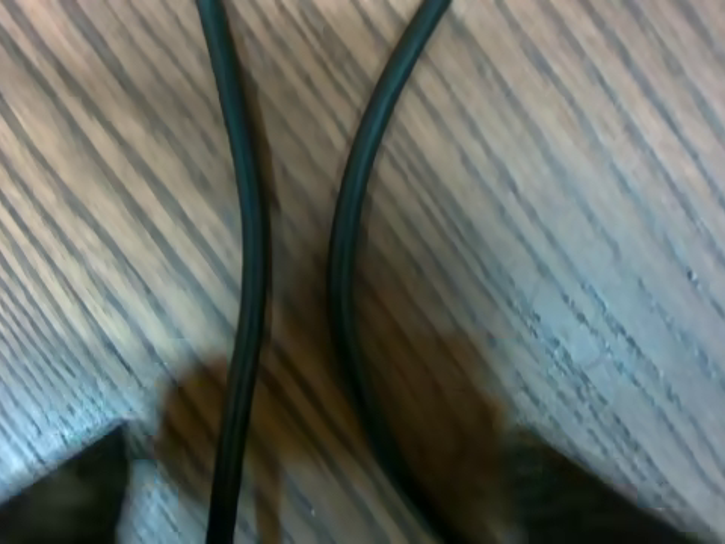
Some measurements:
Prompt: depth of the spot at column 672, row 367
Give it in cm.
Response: about 10.0 cm

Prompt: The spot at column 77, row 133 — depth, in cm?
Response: about 9.5 cm

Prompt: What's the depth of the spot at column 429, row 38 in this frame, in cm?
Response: about 9.6 cm

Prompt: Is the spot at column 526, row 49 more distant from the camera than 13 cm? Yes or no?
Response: no

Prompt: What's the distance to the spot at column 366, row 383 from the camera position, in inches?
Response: about 3.8 in

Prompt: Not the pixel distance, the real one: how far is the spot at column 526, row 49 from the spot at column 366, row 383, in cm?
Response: about 7.2 cm

